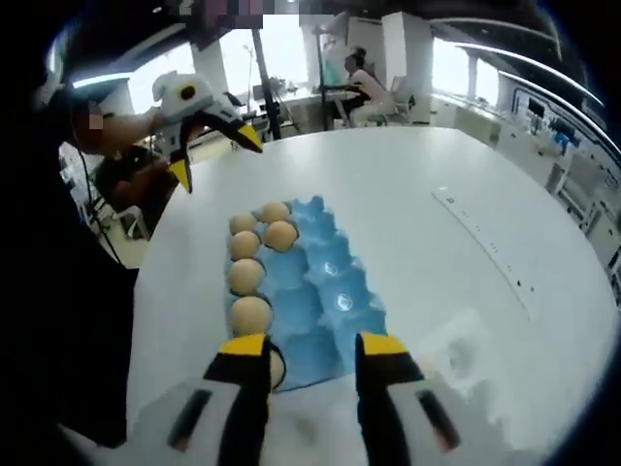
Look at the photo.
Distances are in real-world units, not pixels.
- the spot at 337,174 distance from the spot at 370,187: 7.7 cm
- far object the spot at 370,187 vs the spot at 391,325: the spot at 370,187
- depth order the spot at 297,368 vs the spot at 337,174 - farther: the spot at 337,174
